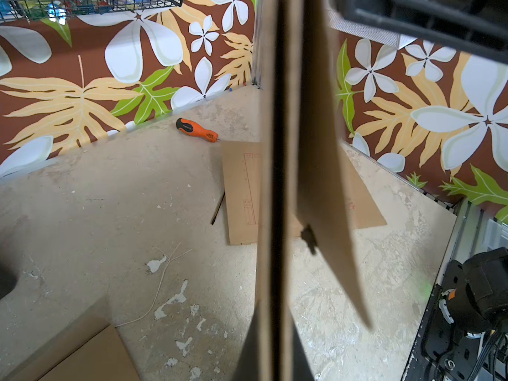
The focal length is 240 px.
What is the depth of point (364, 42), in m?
0.60
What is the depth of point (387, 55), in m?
0.58
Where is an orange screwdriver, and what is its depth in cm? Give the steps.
Location: (187, 126)
Edge pixels: (176, 123), (218, 137)
Size in the image = √((218 - 176)² + (137 - 123)²) = 44 px
Actual size ≈ 11.0 cm
Distance = focal length × actual size / size in the image = 240 × 11.0 / 44 = 60.0 cm
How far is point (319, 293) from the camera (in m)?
0.40
